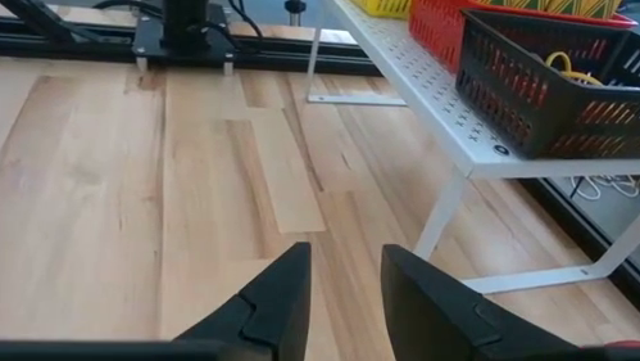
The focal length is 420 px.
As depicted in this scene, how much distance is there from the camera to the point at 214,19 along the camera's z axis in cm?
61.1

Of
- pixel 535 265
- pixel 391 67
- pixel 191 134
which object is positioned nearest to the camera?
pixel 391 67

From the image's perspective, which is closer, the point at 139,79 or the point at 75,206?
the point at 75,206

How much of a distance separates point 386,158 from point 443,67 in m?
0.152

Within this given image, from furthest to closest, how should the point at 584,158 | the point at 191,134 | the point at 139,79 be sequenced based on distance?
the point at 139,79 → the point at 191,134 → the point at 584,158

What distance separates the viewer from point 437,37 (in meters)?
0.332

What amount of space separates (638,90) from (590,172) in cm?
6.8

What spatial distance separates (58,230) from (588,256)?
466 millimetres

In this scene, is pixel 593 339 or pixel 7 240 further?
pixel 593 339

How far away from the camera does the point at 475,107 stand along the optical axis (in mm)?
274

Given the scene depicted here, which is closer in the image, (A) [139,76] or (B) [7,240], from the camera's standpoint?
(B) [7,240]

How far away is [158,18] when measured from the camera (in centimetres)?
59.1

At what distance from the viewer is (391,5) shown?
1.290ft

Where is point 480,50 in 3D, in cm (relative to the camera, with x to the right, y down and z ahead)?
(9.8, -7.9, 25.5)

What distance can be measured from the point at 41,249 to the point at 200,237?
4.36 inches

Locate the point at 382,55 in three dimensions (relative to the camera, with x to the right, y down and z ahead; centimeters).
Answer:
(4.9, -9.8, 32.9)

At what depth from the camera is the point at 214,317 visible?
6.5 centimetres

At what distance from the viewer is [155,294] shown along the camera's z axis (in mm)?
281

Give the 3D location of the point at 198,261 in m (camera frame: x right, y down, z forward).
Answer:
(-0.092, 0.061, 0.310)

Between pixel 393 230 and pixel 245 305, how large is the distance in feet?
1.044

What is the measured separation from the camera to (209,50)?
0.539 meters

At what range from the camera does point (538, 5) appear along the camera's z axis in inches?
11.98

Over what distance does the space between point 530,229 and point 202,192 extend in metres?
0.322
